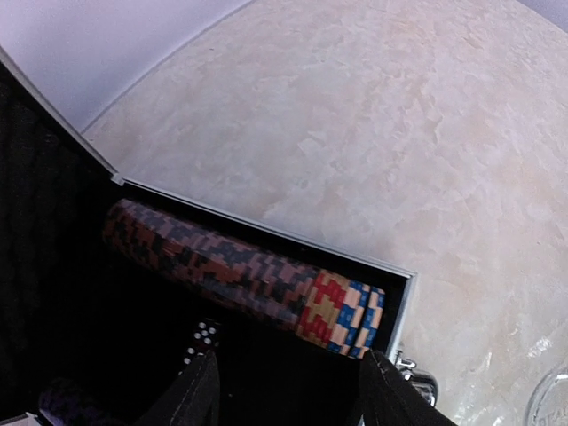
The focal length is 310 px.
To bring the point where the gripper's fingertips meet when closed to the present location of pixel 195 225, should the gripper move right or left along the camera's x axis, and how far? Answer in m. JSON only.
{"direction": "left", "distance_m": 0.053}

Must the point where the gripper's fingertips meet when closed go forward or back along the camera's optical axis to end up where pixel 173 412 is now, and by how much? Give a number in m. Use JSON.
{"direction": "back", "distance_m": 0.034}

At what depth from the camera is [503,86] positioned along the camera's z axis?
0.746 ft

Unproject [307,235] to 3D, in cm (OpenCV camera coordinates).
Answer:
(1.5, 1.4, 20.4)

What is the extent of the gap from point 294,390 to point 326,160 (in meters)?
0.154

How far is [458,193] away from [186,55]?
0.293m

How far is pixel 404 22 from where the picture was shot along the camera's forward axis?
0.897 ft

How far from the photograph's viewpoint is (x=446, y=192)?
0.656 ft

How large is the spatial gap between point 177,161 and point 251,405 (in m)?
0.187

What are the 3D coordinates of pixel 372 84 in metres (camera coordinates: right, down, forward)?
(0.074, -0.109, 0.244)

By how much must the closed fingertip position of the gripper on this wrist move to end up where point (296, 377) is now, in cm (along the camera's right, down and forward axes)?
(0.5, 3.9, 6.1)

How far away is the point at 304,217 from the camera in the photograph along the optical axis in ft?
0.686

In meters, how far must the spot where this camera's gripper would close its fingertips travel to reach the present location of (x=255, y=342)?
0.077

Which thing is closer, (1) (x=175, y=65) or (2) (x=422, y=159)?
(2) (x=422, y=159)

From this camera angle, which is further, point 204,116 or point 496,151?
point 204,116

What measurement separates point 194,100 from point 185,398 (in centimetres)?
25.6

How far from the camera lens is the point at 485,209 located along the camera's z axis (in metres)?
0.191

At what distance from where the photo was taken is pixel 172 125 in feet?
0.851

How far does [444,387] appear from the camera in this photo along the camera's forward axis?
15.4 centimetres

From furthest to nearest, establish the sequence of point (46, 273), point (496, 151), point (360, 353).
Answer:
point (496, 151) → point (46, 273) → point (360, 353)

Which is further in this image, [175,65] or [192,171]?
[175,65]

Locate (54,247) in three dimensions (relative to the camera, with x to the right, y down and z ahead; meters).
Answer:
(-0.153, 0.022, 0.168)

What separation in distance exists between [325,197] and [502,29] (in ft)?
1.005

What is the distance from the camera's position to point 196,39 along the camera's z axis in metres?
0.306

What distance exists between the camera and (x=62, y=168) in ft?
0.518

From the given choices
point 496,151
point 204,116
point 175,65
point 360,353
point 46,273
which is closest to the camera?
point 360,353
